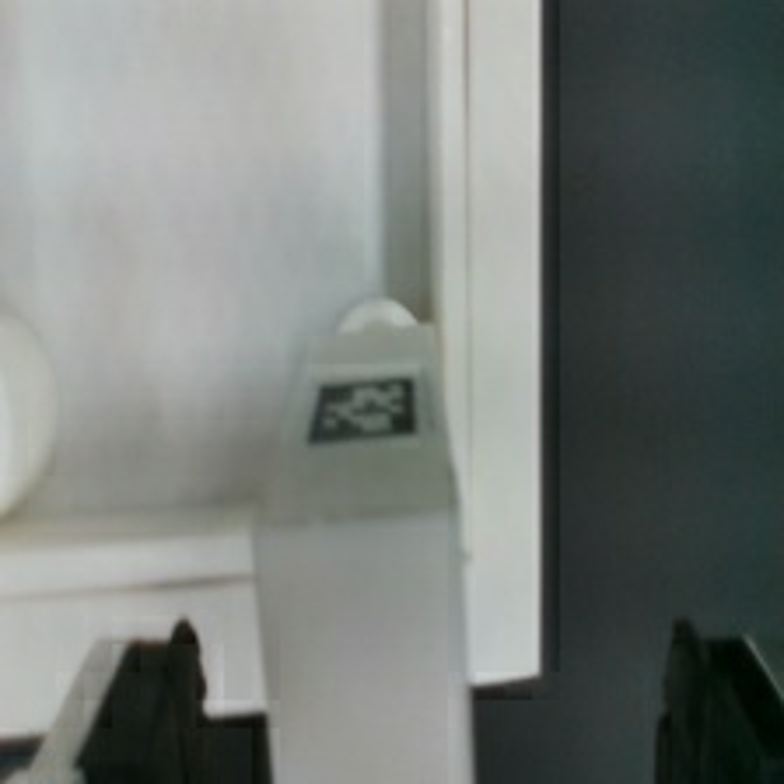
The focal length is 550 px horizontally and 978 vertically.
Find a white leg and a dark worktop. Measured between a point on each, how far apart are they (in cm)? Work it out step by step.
White leg: pixel (365, 526), depth ≈ 8.2 cm
Dark worktop: pixel (666, 281), depth ≈ 19.3 cm
Gap across the image ≈ 10.4 cm
Depth gap = 19.3 − 8.2 = 11.1 cm
Distance = √(gap across the image² + depth gap²) = √(10.4² + 11.1²) = 15.2 cm
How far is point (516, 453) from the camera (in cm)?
16.1
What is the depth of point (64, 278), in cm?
16.9
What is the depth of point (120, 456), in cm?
17.2
